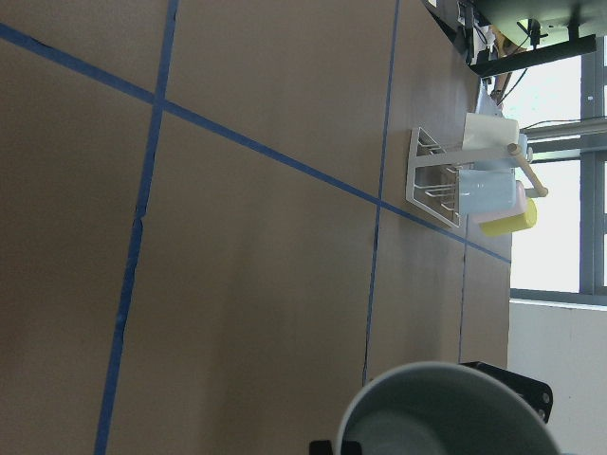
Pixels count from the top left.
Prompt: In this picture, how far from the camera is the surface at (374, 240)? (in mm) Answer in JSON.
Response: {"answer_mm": 672}

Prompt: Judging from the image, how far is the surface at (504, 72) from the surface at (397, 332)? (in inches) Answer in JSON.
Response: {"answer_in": 31.8}

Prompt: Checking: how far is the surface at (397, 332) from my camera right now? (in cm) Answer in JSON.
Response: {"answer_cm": 73.3}

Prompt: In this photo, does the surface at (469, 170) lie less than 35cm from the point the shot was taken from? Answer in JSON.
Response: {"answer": false}

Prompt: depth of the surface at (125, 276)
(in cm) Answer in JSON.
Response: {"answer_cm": 35.7}

